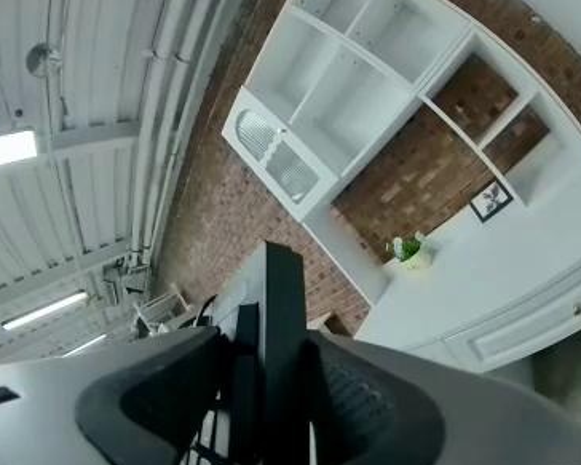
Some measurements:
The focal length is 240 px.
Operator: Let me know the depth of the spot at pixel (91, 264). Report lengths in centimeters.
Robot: 277.0 centimeters
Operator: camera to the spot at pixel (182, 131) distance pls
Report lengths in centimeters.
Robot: 185.8 centimeters
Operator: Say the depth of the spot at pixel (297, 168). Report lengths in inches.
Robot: 41.7 inches
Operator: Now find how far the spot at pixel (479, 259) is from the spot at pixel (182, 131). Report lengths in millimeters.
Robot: 2194 millimeters
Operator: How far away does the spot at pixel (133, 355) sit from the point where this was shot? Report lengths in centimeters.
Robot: 6.9 centimeters
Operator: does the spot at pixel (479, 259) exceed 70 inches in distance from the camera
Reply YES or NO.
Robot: NO
